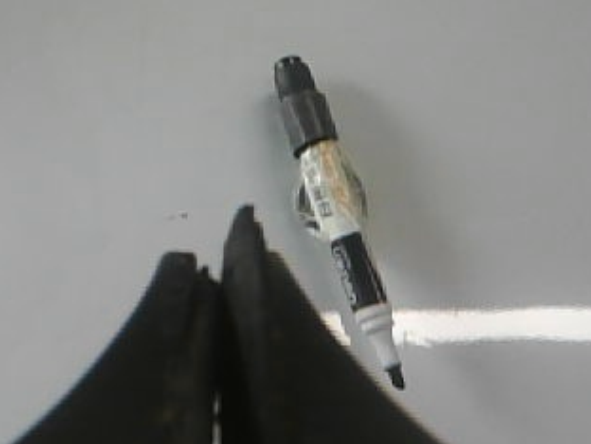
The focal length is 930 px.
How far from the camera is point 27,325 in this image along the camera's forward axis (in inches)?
15.08

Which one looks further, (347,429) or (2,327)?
(2,327)

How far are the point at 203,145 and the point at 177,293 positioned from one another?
29.3 cm

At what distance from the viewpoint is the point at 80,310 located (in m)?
0.385

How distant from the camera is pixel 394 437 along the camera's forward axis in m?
0.082

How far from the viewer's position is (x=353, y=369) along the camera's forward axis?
0.094 meters

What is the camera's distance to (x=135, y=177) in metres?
0.396

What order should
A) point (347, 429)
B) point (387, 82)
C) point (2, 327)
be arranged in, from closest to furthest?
point (347, 429), point (2, 327), point (387, 82)

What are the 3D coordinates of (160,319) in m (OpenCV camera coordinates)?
(-0.015, 0.011, 0.105)

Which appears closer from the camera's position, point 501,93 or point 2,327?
point 2,327

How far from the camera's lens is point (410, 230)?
0.399m

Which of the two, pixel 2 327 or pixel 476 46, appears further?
pixel 476 46

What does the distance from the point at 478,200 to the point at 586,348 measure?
71mm

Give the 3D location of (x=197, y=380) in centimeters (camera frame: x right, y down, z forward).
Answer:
(-1.0, 1.6, 9.4)

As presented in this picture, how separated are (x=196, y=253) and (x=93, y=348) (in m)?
0.056

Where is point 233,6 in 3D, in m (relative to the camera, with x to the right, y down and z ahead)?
(-0.028, -0.097, 0.413)

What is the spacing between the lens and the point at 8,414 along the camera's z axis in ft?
1.235

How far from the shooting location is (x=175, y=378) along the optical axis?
90 mm

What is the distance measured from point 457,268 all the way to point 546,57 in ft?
0.338

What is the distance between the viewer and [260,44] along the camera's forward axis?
0.410m

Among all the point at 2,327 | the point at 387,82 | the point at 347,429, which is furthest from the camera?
the point at 387,82

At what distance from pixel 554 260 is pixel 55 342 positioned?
0.207 meters

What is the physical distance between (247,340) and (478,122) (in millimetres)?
321
